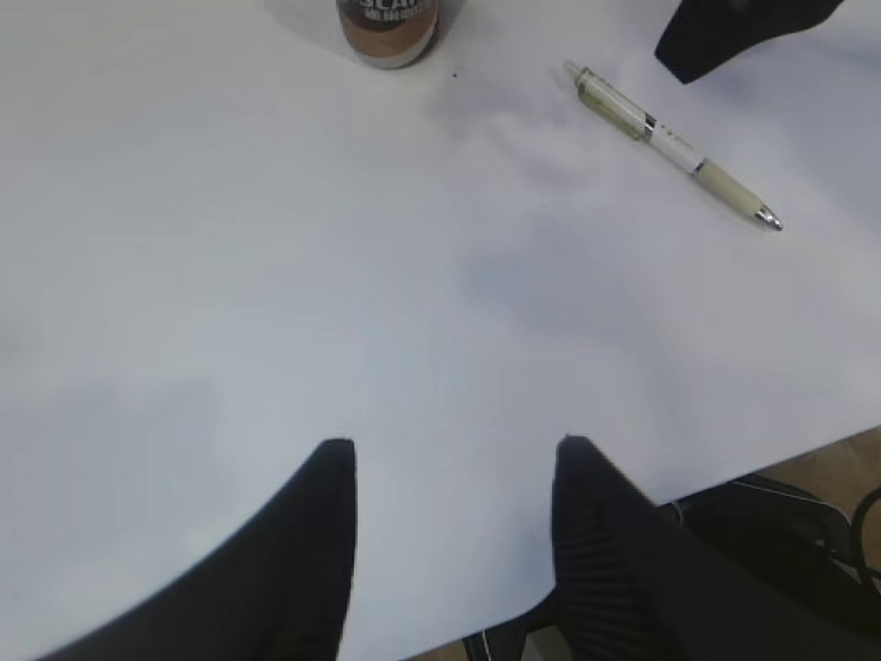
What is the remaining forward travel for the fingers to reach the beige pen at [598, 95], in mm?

Approx. 290 millimeters.

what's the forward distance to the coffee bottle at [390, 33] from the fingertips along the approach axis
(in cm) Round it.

Approximately 27 centimeters.

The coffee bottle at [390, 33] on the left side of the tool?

Yes

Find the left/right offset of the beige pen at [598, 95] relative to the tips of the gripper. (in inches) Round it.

Roughly 3 inches to the right.

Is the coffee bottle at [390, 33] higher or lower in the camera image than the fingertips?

In the camera image, the coffee bottle at [390, 33] appears higher than the fingertips.

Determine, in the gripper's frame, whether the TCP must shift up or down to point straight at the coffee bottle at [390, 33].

Move the gripper up.

